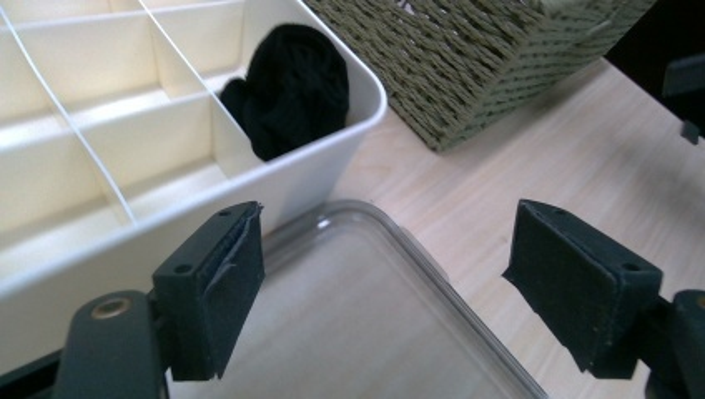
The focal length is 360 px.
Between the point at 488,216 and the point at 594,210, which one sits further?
the point at 594,210

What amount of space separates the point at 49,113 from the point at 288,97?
138mm

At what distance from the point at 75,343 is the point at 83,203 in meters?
0.146

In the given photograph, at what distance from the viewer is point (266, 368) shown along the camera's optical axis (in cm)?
16.2

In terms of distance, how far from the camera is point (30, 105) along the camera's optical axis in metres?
0.183

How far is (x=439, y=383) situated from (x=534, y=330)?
78 mm

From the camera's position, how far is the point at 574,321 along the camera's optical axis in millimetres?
74

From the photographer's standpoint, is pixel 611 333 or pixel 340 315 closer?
pixel 611 333

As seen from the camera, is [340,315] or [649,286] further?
[340,315]

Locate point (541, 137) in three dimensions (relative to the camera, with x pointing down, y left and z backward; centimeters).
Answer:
(-5.8, -17.4, -33.2)

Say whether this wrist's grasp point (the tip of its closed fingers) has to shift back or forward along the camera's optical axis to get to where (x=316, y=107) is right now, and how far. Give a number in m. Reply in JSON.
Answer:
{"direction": "forward", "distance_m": 0.045}

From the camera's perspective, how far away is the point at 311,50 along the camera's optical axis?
0.587 feet

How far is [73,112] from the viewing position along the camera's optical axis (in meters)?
0.195

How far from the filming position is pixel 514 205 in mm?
272

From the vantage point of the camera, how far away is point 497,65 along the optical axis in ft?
0.690

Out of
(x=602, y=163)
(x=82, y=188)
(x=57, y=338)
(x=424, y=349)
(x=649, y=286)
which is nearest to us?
(x=649, y=286)

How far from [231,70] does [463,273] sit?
0.674 feet

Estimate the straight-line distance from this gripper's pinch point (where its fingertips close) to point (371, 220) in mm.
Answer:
107

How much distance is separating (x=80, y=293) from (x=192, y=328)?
7.1cm

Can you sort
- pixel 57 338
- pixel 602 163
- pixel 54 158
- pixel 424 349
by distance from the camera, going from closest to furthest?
pixel 57 338 → pixel 54 158 → pixel 424 349 → pixel 602 163

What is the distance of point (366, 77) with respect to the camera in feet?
0.571

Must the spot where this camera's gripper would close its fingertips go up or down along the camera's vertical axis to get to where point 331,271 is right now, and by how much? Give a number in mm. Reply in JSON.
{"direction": "down", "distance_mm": 32}

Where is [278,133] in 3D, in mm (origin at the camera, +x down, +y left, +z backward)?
(-28, 31, -152)

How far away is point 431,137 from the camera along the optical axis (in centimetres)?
26.9

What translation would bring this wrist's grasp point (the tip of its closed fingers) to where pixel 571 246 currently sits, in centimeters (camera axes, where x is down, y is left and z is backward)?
(0.2, -3.5, 4.0)

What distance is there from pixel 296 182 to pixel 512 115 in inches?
10.25

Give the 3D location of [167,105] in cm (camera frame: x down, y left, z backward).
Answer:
(-4.2, 8.3, -16.0)
